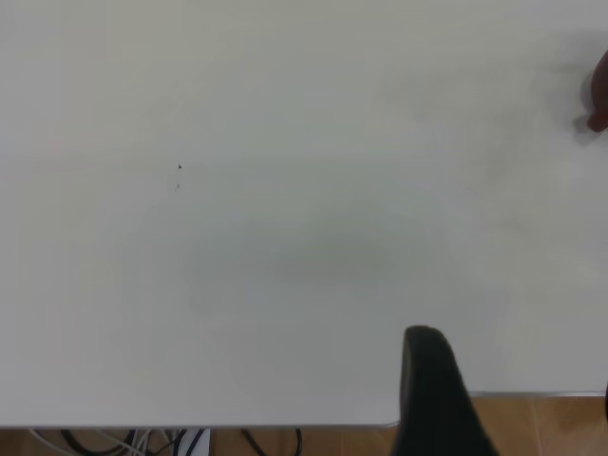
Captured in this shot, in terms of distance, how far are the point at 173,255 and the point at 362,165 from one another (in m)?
0.196

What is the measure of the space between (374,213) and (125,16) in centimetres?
35.7

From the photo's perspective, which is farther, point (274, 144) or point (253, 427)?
point (274, 144)

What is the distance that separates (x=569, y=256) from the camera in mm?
514

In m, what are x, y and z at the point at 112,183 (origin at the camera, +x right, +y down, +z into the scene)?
(-0.188, -0.049, 0.554)

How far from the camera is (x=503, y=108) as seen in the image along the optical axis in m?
0.582

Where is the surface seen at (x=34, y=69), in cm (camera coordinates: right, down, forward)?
(-28.8, -17.3, 61.4)

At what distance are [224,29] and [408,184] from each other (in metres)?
0.268

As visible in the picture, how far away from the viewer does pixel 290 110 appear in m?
0.586

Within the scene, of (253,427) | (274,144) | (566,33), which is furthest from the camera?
(566,33)

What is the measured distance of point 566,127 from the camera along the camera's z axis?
0.571m

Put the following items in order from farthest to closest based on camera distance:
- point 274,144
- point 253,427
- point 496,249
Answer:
point 274,144 > point 496,249 > point 253,427

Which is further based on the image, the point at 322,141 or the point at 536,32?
the point at 536,32

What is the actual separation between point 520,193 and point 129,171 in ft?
1.207

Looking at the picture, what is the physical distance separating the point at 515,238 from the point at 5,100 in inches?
20.43

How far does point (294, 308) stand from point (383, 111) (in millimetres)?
223

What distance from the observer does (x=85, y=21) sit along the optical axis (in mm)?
641

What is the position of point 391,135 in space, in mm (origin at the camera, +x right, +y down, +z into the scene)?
(80, -98, 572)

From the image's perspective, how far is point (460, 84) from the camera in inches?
23.46

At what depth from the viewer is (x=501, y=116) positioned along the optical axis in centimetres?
57.8

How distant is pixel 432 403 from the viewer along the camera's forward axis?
9.3 cm

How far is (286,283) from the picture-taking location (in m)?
0.509
